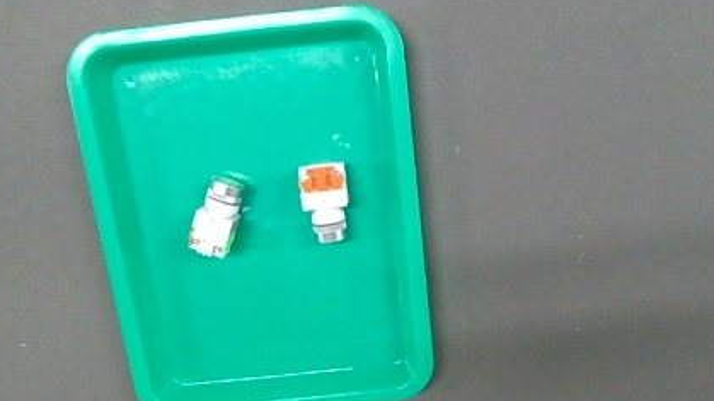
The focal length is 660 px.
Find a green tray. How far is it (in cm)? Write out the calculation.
Location: (293, 325)
Edges: (102, 233), (418, 198)
Size in pixels = √((418 − 102)² + (233 − 198)²) = 318 px
Physical size ≈ 26.3 cm
Depth = focal length × physical size / size in pixels = 660 × 26.3 / 318 = 54.6 cm
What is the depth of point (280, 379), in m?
0.60
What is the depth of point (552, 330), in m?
0.60
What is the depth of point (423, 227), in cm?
57.5
